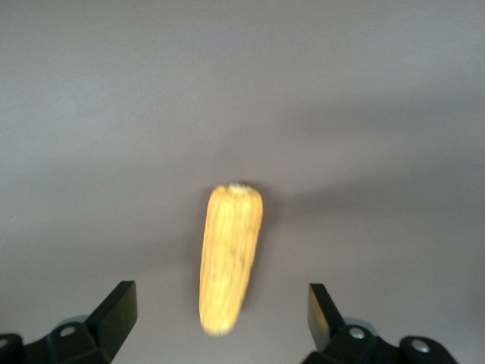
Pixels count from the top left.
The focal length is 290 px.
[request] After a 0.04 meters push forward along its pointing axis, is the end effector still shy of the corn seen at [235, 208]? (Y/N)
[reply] Y
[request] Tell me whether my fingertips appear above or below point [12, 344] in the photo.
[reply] above
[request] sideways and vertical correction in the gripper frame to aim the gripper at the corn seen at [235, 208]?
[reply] right by 0.004 meters and up by 0.027 meters
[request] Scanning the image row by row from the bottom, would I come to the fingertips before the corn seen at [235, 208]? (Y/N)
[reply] Y
